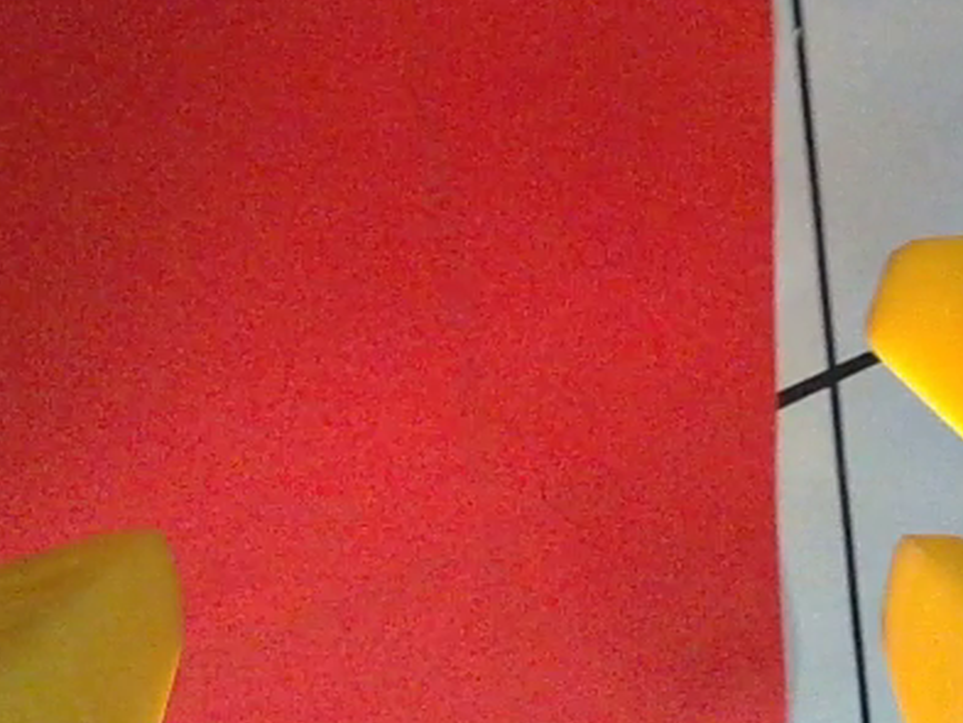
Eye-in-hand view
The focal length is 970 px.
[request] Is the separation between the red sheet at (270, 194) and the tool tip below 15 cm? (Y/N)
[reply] Y.
